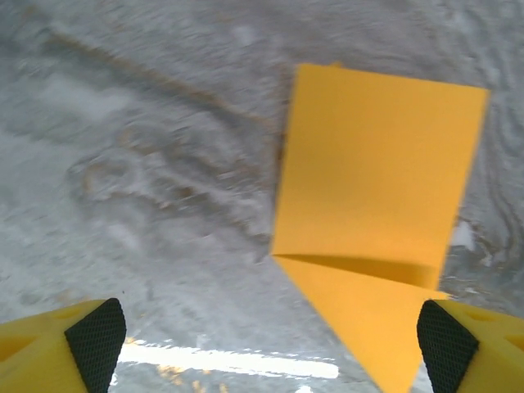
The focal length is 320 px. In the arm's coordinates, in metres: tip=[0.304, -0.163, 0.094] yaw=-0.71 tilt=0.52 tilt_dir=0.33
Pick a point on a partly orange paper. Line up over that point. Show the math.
Partly orange paper: at (381, 146)
Where the gripper would land: (229, 263)
Error right in the picture ≈ 0.078 m
Error up in the picture ≈ 0.061 m
Picture right, in the arm's axes = (cos(yaw), sin(yaw)) = (cos(-0.71), sin(-0.71)) = (0.758, -0.652)
Picture up, in the arm's axes = (-sin(yaw), cos(yaw)) = (0.652, 0.758)
Move = error right * picture right + error up * picture up = 0.078 * (0.758, -0.652) + 0.061 * (0.652, 0.758) = (0.099, -0.005) m
New position = tip + move = (0.304, -0.163) + (0.099, -0.005) = (0.403, -0.168) m
Distance to move = sqrt(0.099^2 + (-0.005)^2) = 0.099 m
Lined up already (within 0.02 m)? 0.099 >= 0.02, so no
